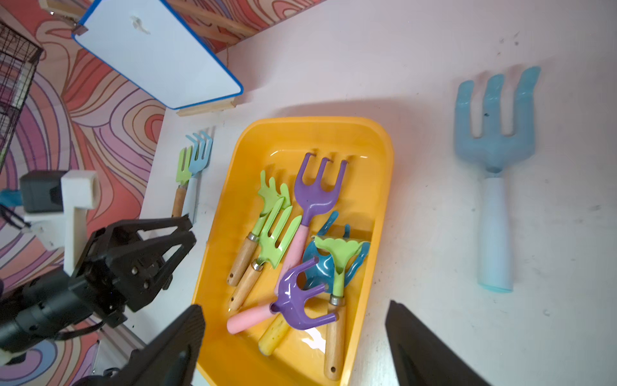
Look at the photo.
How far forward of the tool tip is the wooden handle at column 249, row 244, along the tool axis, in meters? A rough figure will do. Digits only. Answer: 0.23
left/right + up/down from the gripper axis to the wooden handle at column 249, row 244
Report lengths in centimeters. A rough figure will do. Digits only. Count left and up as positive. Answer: (9, -15)
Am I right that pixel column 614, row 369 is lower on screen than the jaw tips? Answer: yes
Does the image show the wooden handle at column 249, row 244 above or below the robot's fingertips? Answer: above
